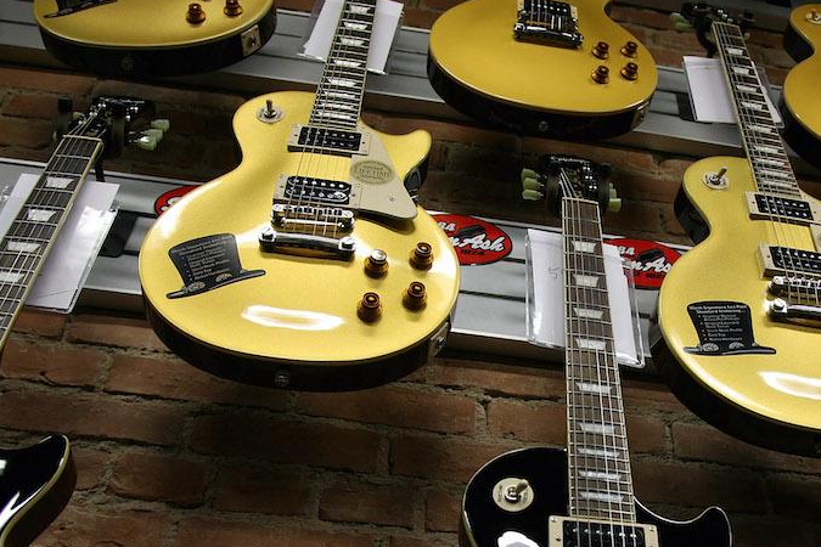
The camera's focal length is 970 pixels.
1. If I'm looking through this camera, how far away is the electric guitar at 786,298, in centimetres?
109.2 cm
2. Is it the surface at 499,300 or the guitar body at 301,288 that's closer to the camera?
the guitar body at 301,288
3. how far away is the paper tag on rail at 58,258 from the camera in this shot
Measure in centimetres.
100.8 cm
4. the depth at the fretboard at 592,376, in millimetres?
1034 mm
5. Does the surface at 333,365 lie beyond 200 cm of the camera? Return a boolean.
false
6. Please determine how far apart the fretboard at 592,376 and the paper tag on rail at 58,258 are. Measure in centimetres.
57.0 cm
